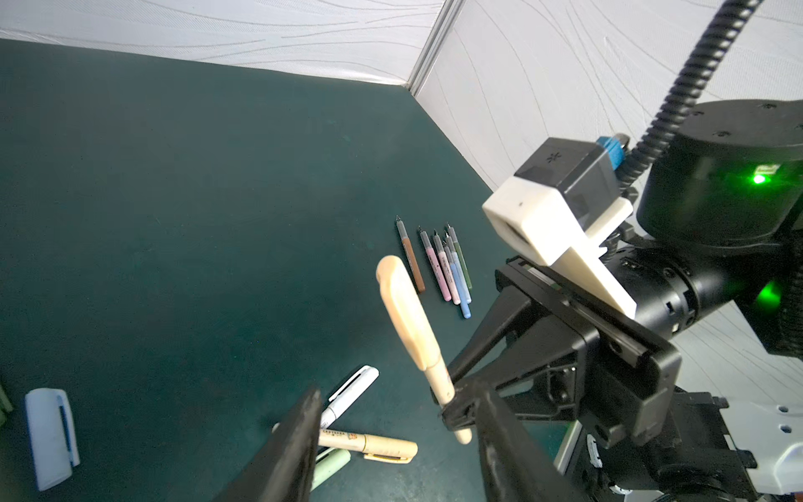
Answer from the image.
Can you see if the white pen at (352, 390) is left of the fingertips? Yes.
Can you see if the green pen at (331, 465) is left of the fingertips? Yes.
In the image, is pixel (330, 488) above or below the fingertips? Pixel (330, 488) appears below the fingertips in the image.
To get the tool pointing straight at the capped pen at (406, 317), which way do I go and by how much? Lining up the fingers on the capped pen at (406, 317) means moving them 0.2 in right and 0.6 in up.
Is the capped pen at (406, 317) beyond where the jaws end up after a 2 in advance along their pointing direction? No.
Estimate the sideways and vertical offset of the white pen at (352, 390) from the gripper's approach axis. Aligning the claw with the white pen at (352, 390) in the tool frame takes 1.6 in left and 6.2 in down.
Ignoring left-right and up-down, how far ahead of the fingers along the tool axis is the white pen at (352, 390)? The fingertips would draw even with the white pen at (352, 390) after a forward move of 4.9 in.
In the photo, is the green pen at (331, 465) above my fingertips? No.
